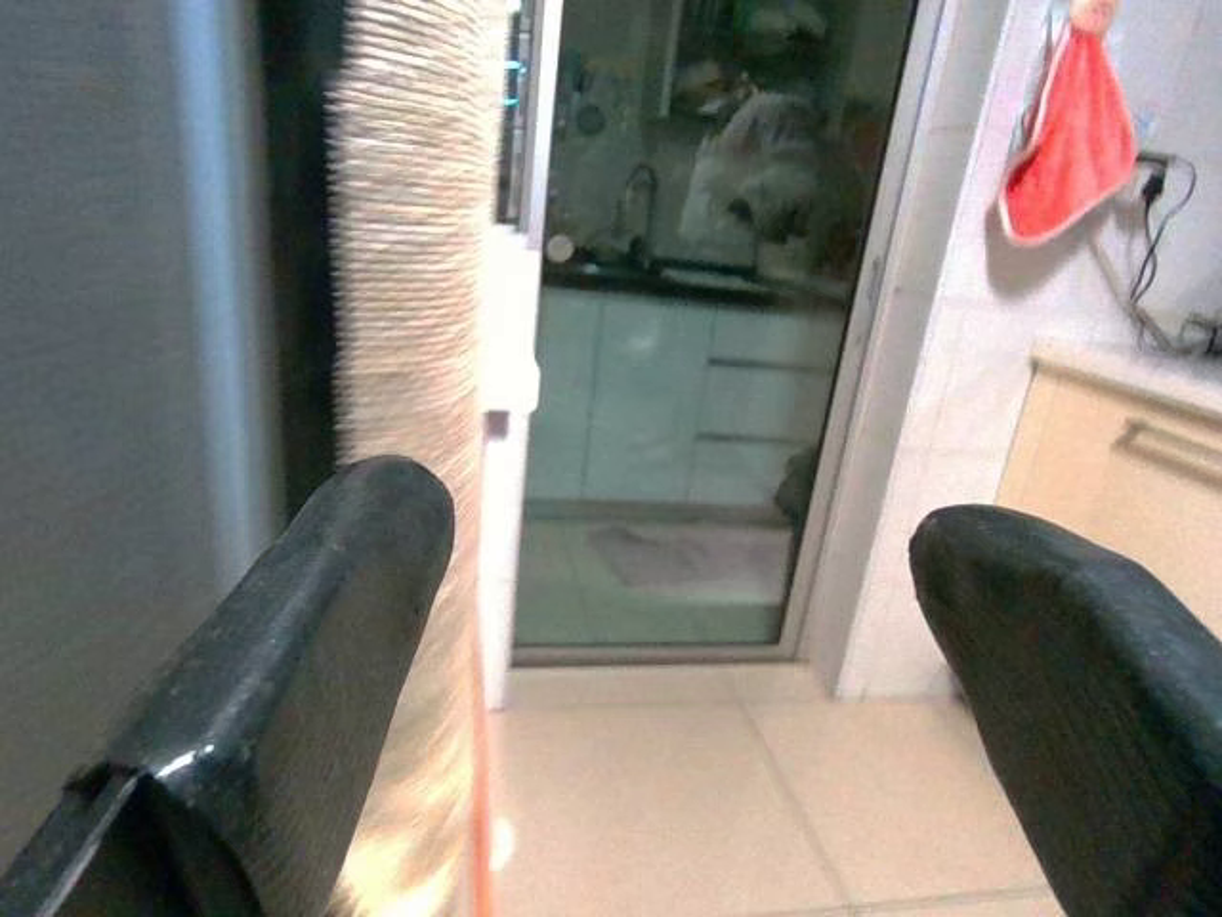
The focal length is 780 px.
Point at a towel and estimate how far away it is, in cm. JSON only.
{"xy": [1075, 161], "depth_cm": 106.8}
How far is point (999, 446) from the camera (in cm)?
130.1
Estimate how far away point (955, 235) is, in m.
1.150
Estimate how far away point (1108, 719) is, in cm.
6.5
